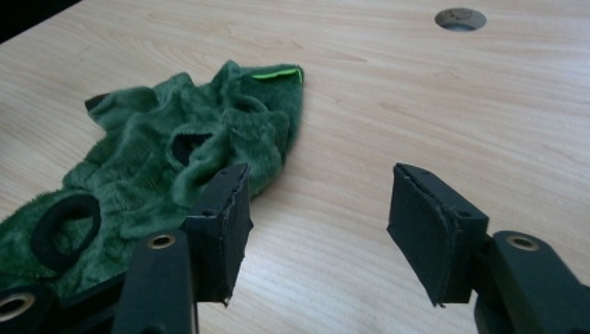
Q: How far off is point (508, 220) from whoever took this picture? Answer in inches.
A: 7.0 in.
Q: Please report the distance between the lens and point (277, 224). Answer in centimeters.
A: 19.5 cm.
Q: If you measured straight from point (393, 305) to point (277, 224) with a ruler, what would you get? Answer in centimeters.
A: 8.1 cm.
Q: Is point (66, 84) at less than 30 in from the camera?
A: Yes.
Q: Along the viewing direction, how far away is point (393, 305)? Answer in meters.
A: 0.157 m.
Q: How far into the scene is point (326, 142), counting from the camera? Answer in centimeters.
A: 23.3 cm.
